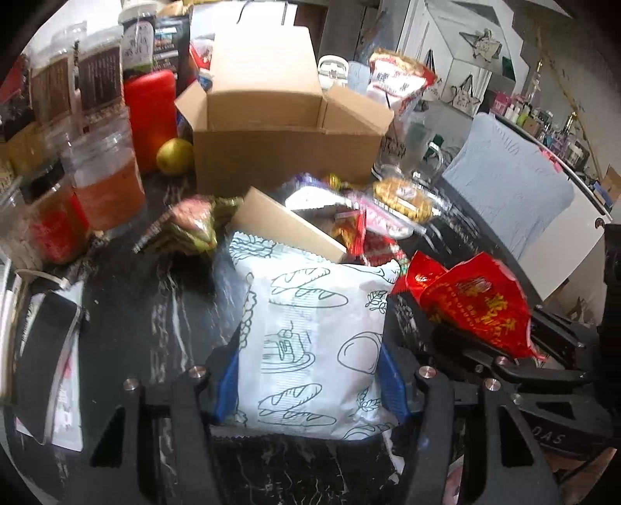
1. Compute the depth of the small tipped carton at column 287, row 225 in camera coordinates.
approx. 17.6 cm
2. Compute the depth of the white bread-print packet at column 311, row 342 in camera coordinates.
approx. 8.8 cm
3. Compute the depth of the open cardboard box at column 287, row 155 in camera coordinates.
approx. 25.0 cm
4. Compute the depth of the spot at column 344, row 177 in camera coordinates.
approx. 30.2 cm
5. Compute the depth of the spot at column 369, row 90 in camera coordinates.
approx. 41.7 cm
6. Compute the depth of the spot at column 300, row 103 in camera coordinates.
approx. 40.4 cm
